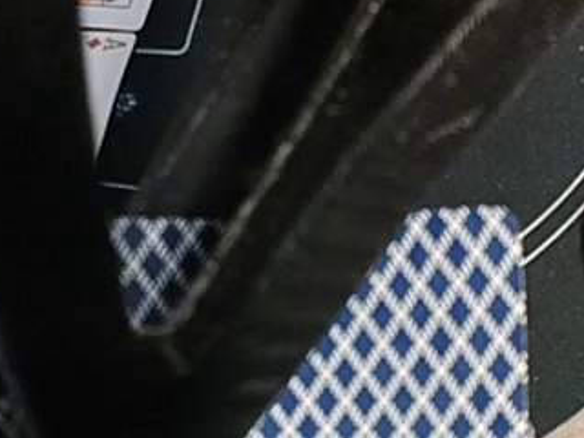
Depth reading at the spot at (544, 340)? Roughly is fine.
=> about 166mm
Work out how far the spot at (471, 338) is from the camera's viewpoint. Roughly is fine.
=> about 62mm
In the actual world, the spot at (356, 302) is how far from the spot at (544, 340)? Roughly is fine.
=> about 127mm
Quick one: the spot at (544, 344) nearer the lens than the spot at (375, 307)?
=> no
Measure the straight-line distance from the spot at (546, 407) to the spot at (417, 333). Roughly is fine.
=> about 123mm
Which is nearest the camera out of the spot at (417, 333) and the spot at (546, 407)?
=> the spot at (417, 333)
